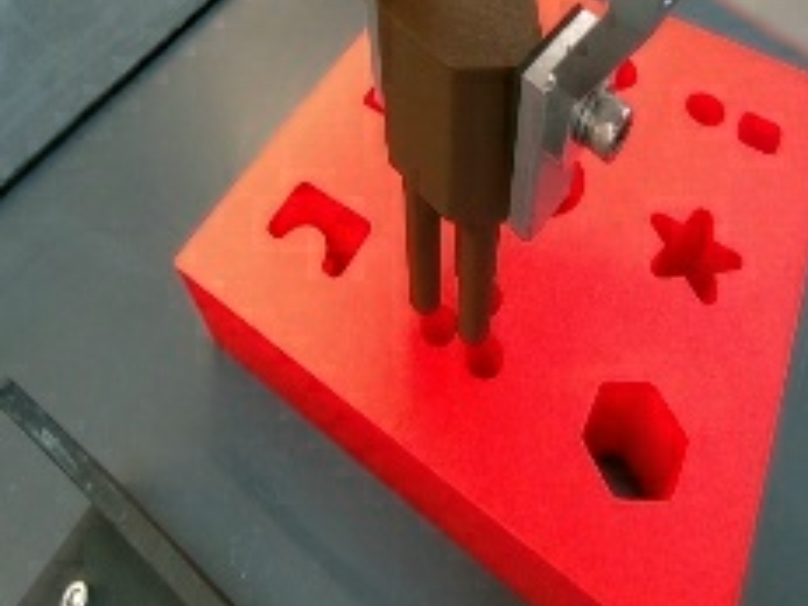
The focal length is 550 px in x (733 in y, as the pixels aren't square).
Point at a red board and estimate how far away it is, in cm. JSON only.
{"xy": [648, 331], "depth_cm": 20.6}
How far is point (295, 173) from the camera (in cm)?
25.1
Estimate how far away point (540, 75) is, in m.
0.109
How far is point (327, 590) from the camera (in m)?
0.214
